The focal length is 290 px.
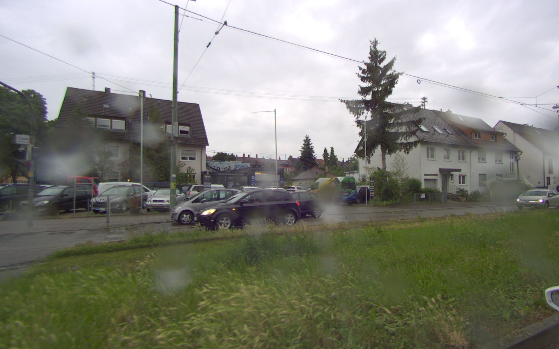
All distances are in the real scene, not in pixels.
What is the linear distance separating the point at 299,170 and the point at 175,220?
4960 centimetres

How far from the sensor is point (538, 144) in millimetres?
45426

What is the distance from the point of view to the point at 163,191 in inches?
768

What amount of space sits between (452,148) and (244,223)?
110 feet

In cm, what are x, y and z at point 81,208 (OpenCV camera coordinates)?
(-1204, 188, 1728)

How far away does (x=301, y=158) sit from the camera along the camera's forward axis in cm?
6314

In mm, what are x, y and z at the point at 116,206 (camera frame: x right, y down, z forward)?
(-9542, 1668, 16577)

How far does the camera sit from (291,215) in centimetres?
1147

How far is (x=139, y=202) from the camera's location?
1650 centimetres

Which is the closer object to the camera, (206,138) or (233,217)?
(233,217)

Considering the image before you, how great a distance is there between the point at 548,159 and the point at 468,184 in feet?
73.8

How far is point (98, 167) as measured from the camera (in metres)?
32.4

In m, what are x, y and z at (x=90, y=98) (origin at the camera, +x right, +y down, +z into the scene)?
(-24.05, -9.41, 36.00)

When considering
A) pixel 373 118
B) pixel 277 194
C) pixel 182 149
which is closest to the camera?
pixel 277 194

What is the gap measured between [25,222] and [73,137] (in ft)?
57.1

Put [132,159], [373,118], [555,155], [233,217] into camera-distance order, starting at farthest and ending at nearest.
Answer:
[555,155] → [132,159] → [373,118] → [233,217]

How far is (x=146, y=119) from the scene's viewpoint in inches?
1249

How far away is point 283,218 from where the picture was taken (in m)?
11.4

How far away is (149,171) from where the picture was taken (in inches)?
1217

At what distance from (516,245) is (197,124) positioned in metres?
38.4

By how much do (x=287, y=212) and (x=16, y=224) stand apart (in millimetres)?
10631

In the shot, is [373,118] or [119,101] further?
[119,101]
